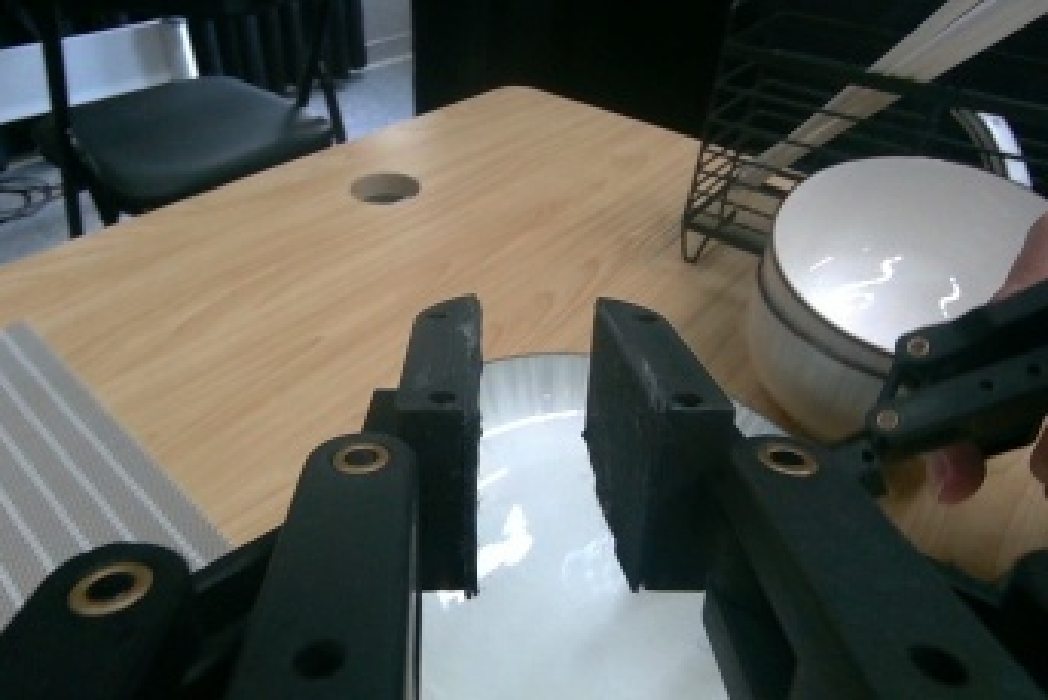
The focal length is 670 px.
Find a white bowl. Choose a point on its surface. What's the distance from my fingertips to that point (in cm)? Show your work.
Where the fingertips would meet: pixel (530, 378), depth ≈ 11.4 cm
White bowl: pixel (899, 233), depth ≈ 27.9 cm
Forward = object depth - fingertip depth = 27.9 - 11.4 = 16.5 cm
Right of the fingertips ≈ 17.1 cm
Down from the fingertips ≈ -5.0 cm
Distance = sqrt(forward^2 + right^2 + down^2) = sqrt(16.5^2 + 17.1^2 + (-5.0)^2) = 24.3 cm
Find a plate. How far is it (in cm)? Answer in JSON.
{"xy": [557, 634], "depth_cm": 21.4}
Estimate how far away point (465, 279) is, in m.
0.392
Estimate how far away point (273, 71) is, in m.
2.243
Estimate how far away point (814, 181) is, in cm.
28.6
